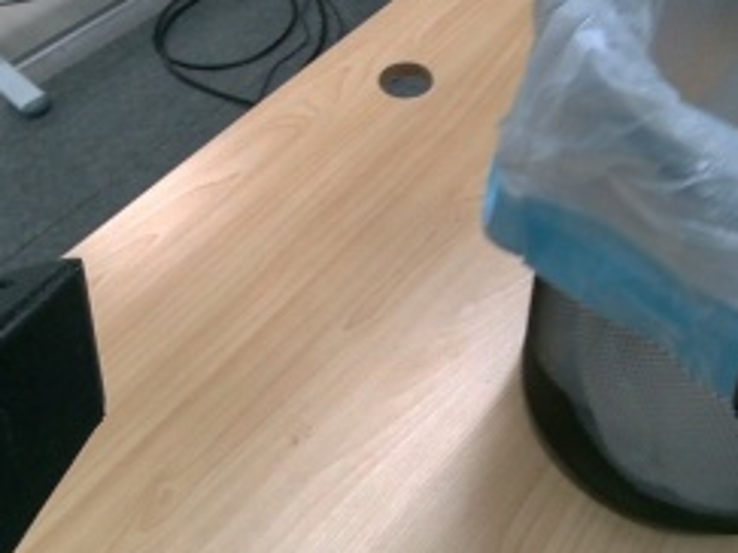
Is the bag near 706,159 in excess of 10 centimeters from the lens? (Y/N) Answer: Y
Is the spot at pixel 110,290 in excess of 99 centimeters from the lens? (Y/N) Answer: N
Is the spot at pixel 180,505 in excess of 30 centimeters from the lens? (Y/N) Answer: Y
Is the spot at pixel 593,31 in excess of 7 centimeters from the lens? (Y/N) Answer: Y
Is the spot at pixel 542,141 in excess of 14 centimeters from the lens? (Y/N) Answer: Y
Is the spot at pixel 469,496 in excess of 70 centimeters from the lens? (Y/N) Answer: N
